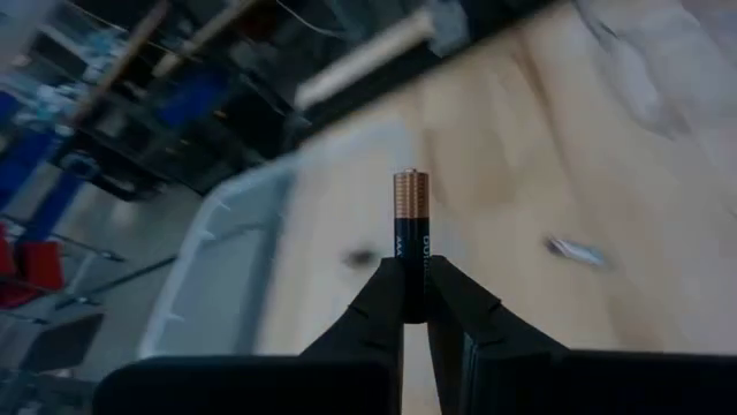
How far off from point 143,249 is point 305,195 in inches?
127.28

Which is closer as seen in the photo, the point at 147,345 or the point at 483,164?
the point at 147,345

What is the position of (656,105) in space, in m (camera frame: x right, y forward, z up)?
(0.245, 0.316, 0.090)

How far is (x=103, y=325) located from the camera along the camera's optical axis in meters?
2.873

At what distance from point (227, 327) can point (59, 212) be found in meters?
4.534

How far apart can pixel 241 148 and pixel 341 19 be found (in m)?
1.132

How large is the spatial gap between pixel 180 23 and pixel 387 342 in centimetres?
339.1

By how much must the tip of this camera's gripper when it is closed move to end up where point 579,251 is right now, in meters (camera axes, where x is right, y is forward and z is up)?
(0.153, 0.180, -0.013)

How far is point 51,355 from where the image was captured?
3123mm

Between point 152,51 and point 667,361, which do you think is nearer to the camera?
point 667,361

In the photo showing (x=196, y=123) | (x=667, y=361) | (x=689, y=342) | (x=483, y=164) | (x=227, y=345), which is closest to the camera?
(x=667, y=361)

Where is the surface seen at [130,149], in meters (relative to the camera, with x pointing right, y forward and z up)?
(-2.069, 3.181, 0.530)

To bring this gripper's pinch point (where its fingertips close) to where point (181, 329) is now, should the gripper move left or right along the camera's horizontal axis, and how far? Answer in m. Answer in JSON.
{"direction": "left", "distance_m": 0.188}

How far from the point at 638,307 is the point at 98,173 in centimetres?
416.3

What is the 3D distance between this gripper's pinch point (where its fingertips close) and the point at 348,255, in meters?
0.341

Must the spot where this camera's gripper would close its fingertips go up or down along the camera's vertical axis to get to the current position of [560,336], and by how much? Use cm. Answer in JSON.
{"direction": "down", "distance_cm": 7.3}

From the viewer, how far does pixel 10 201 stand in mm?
3777

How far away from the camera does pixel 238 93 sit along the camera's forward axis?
2.230 m

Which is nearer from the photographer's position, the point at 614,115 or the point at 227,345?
the point at 614,115

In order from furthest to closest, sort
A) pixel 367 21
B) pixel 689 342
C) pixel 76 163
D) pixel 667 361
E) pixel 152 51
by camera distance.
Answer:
1. pixel 76 163
2. pixel 152 51
3. pixel 367 21
4. pixel 689 342
5. pixel 667 361

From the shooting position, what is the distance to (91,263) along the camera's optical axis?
355.9cm

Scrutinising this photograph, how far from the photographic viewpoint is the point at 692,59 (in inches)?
12.50

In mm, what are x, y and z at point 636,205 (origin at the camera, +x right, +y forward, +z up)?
(205, 285, 4)

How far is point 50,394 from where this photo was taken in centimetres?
202.2

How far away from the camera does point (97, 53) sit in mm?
3106

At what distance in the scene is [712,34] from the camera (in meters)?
0.319

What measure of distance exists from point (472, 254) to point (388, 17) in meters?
2.675
